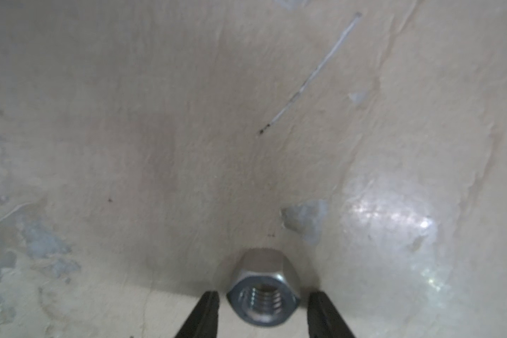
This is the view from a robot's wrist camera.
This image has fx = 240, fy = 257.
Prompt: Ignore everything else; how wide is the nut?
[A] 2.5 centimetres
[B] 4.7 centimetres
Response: [A] 2.5 centimetres

